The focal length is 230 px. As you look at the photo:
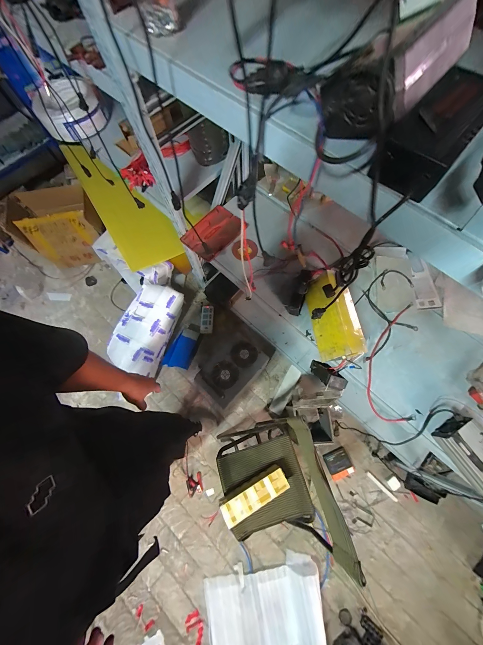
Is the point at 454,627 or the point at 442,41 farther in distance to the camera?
the point at 454,627

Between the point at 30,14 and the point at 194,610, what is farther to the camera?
the point at 194,610

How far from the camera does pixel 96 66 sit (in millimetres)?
626

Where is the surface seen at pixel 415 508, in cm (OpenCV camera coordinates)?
(86.3, 92.0, 116.5)

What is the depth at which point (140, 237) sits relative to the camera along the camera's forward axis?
1.49m

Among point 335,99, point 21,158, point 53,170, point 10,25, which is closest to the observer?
point 335,99

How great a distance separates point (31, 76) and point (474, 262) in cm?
171.2

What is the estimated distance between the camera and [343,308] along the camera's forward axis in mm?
682

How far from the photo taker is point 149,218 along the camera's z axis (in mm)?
1388

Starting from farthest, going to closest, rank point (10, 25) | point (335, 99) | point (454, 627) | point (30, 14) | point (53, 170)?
point (53, 170) → point (454, 627) → point (10, 25) → point (30, 14) → point (335, 99)

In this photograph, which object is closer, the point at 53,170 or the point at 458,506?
the point at 458,506

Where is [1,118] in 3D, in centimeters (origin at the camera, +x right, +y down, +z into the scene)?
(-140.2, -119.1, 137.2)

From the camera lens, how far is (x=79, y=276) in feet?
5.72

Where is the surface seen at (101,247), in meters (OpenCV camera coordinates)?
(-0.839, -0.451, 1.408)

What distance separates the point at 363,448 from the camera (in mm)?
1265

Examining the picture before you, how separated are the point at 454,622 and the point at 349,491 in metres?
0.64

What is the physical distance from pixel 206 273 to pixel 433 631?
210.5 centimetres

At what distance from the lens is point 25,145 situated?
149.6 cm

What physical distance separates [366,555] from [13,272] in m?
2.77

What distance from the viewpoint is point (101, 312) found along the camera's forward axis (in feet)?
5.07

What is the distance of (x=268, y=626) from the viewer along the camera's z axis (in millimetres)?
1043

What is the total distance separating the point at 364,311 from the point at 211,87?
77.1 centimetres

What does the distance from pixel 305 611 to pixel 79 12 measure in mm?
2268
